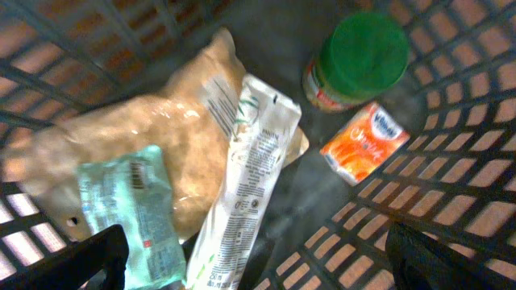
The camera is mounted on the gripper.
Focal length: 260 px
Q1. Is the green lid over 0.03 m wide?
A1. yes

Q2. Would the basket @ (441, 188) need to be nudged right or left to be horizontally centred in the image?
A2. left

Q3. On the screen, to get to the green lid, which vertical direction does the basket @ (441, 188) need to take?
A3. up

